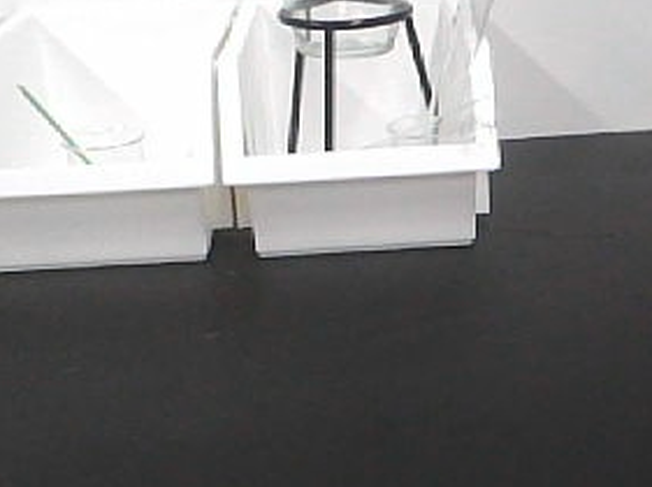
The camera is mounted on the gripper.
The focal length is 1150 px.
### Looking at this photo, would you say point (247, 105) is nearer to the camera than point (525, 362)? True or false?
false

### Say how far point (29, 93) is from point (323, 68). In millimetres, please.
215

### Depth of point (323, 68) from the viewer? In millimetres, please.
654

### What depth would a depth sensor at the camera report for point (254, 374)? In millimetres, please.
532

